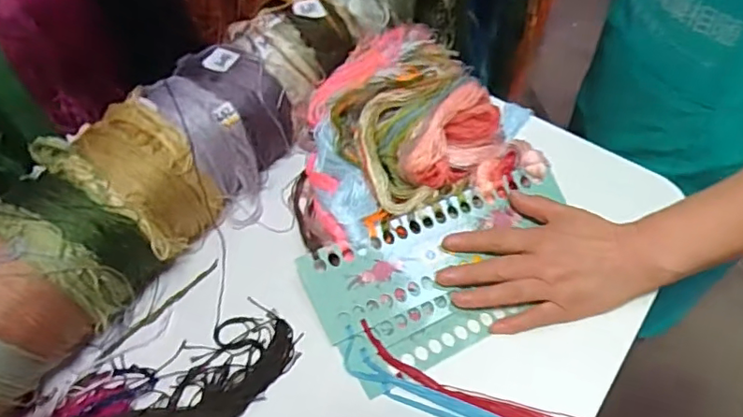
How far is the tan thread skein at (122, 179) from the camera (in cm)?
44.1
